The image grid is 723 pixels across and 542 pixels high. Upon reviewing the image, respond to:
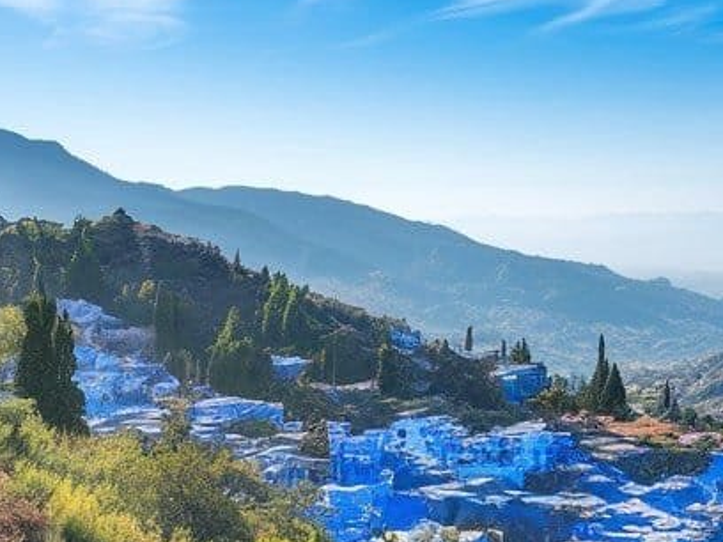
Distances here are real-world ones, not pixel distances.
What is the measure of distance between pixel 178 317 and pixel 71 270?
10.0 m

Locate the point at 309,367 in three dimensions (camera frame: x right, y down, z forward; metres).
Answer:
(-2.96, 6.45, 65.20)

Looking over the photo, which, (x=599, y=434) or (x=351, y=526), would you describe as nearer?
(x=351, y=526)

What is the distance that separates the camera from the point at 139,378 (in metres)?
61.4

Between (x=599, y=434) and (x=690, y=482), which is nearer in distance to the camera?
(x=690, y=482)

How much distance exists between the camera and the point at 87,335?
71.9 meters

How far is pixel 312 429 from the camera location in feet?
160

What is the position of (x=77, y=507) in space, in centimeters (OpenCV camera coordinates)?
(-417, 363, 1555)

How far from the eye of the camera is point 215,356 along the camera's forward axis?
6222 centimetres

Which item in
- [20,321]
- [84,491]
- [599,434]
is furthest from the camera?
[599,434]

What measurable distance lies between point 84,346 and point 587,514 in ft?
140

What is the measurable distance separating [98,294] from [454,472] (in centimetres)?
4326

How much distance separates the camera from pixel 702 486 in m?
43.1

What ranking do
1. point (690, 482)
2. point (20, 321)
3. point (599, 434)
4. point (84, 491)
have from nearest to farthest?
point (84, 491) < point (20, 321) < point (690, 482) < point (599, 434)

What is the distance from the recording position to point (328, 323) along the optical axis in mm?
78268

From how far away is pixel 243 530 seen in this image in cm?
2199

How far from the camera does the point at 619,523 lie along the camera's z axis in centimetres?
3639

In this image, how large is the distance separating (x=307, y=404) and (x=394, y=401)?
6447 millimetres

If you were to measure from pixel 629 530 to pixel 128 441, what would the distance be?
1940cm

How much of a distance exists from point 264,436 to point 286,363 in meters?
17.8

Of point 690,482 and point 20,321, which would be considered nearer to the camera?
point 20,321

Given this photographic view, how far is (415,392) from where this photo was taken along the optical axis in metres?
65.1

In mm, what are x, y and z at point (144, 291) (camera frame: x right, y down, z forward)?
(-15662, 1782, 77370)
